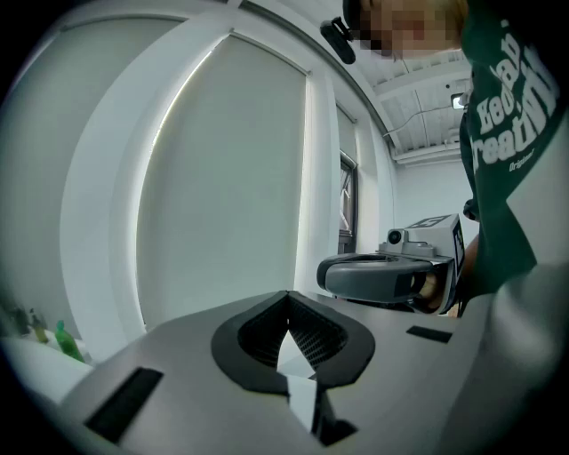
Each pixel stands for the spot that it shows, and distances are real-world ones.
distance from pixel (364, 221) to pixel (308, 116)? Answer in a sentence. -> In the real scene, pixel (364, 221) and pixel (308, 116) are separated by 41.1 inches, point to point.
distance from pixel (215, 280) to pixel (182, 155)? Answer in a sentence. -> In the real scene, pixel (215, 280) and pixel (182, 155) are separated by 20.7 inches, point to point.
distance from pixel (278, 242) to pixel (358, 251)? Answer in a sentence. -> In the real scene, pixel (278, 242) and pixel (358, 251) are separated by 38.1 inches, point to point.
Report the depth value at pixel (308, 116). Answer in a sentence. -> Pixel (308, 116) sits 29.3 inches from the camera.
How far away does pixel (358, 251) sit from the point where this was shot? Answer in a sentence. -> In camera coordinates, pixel (358, 251) has a depth of 49.1 inches.
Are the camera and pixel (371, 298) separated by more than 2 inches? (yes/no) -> yes
